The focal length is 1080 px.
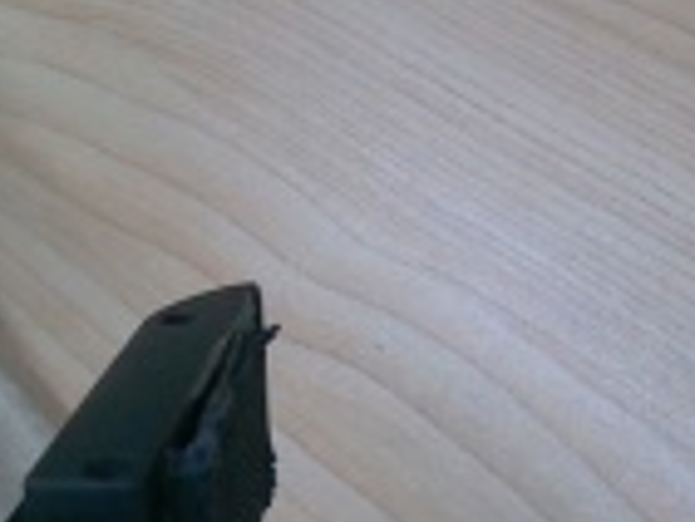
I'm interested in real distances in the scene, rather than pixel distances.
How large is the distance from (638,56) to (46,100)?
145mm

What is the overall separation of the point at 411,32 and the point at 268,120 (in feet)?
0.137

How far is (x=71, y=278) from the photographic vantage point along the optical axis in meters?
0.240

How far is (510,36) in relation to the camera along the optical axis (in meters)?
0.256

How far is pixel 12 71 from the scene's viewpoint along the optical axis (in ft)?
0.932

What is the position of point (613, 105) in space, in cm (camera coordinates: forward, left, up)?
(23.7, -6.0, 3.5)

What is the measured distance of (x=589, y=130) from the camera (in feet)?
0.772

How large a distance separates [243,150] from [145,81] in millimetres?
38

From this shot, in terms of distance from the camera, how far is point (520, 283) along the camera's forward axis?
216 mm

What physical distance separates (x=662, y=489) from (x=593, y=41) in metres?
0.112

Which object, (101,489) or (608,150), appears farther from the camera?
(608,150)

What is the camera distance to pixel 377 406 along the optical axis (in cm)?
20.7

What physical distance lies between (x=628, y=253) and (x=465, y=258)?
0.110 feet

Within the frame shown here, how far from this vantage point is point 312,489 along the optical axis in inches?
7.87

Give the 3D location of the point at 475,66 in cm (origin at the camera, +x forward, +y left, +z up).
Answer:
(25.3, -3.1, 4.6)

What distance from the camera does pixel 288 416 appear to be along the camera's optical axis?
0.689ft

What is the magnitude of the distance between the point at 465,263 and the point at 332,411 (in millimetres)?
42

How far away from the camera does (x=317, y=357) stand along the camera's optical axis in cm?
21.6

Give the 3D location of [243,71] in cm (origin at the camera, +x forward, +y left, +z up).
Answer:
(26.7, 2.4, 4.6)

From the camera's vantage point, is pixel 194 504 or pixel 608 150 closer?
pixel 194 504
